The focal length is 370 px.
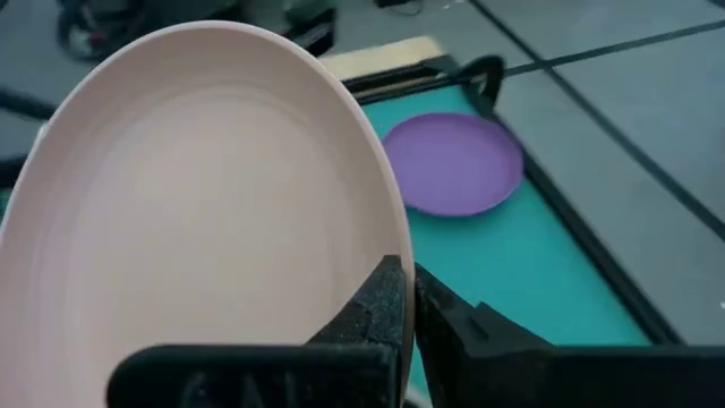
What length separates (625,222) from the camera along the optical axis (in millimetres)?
1396

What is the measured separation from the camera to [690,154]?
5.150ft

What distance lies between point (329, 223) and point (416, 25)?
248.9 cm

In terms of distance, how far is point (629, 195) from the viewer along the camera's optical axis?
1469 millimetres

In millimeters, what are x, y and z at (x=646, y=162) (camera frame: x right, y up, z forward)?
(1218, 186, 1572)

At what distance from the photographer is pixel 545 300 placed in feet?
1.301

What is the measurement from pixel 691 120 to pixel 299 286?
2225 millimetres

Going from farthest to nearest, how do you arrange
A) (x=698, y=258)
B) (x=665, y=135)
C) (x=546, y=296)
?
(x=665, y=135) > (x=698, y=258) > (x=546, y=296)

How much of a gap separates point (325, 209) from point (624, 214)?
5.391ft

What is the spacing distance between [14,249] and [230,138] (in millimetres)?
104

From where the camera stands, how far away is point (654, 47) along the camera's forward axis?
2.035 m

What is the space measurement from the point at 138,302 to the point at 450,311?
14.3 centimetres

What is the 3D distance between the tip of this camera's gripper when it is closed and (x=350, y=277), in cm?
2.4

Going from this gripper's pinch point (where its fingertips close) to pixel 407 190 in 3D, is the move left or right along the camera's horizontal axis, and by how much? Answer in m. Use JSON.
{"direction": "right", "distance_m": 0.045}

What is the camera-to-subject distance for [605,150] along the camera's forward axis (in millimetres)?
1613

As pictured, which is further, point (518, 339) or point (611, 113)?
point (611, 113)

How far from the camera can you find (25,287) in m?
0.155

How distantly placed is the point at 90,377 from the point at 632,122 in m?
2.115

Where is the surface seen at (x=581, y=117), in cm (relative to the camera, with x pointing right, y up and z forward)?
(103.8, 42.2, 174.4)

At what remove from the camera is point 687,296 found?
3.979 ft

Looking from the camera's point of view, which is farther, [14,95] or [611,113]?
[611,113]

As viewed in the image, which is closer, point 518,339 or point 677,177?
point 518,339

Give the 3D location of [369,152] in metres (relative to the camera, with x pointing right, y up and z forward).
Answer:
(0.001, 0.016, 0.111)

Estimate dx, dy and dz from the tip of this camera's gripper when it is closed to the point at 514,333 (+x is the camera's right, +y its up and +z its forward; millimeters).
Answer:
(15, -3, -47)

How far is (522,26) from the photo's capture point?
224.4 centimetres

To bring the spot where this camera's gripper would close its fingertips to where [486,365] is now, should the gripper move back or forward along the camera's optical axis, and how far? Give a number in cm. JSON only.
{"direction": "back", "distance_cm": 5.9}

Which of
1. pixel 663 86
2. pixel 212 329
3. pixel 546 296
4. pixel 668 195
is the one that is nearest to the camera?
pixel 212 329
